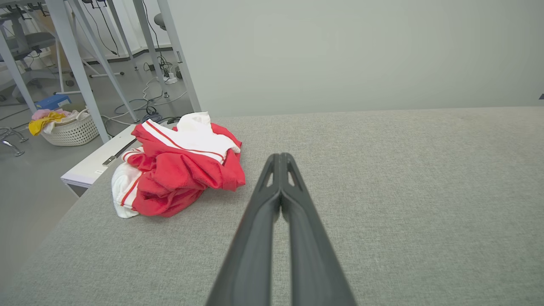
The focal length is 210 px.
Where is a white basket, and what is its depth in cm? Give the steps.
Position in the image: (72, 133)
Opposite edges: (64, 123), (76, 145)
Span in the image = √((76 - 64)² + (145 - 123)²) = 25 px
Real span ≈ 12.9 cm
Depth = focal length × real span / span in the image = 210 × 12.9 / 25 = 108.4 cm
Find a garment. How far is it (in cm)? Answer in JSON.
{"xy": [185, 160], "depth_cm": 24.9}
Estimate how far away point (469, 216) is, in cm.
22.6
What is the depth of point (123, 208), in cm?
27.0
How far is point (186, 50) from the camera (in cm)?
61.5
